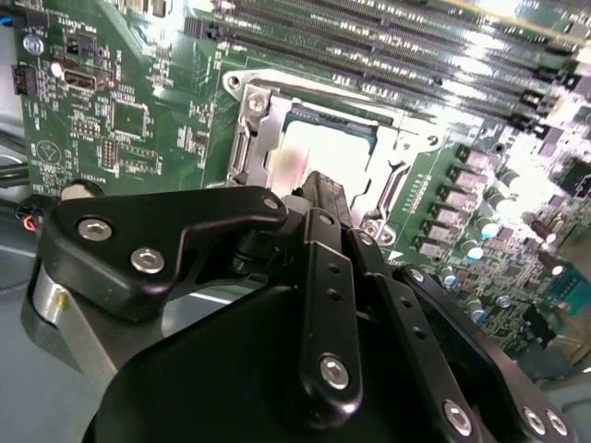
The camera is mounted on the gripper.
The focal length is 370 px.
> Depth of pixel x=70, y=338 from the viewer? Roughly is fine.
About 7 centimetres.
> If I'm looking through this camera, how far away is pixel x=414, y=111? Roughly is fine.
About 16 centimetres.
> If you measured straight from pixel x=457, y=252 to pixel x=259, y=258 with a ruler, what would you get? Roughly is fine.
About 13 centimetres.
